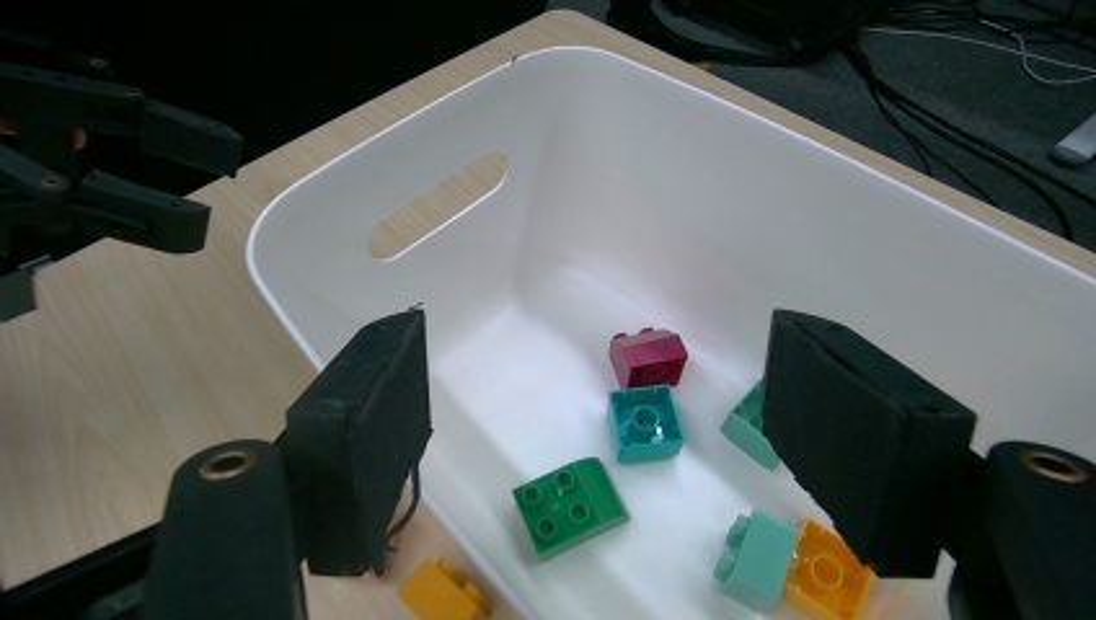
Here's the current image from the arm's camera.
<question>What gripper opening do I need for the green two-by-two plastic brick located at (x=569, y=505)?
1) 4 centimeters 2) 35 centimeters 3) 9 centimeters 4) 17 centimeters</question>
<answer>1) 4 centimeters</answer>
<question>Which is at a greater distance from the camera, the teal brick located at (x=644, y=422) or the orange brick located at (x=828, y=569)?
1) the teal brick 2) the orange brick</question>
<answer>1) the teal brick</answer>
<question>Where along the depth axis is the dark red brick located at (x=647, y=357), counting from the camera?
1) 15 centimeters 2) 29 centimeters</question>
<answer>2) 29 centimeters</answer>
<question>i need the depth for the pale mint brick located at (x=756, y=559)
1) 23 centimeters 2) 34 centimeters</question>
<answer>1) 23 centimeters</answer>
